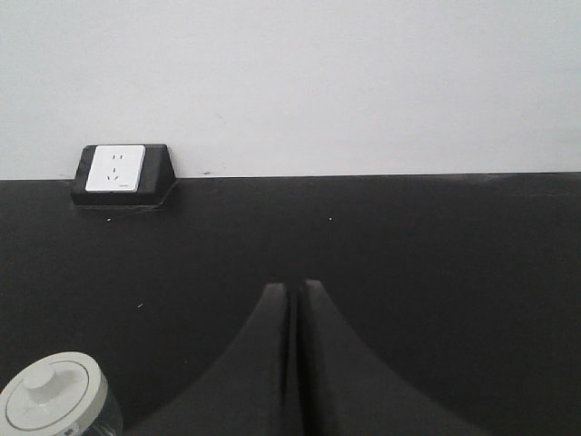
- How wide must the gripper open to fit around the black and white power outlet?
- About 10.5cm.
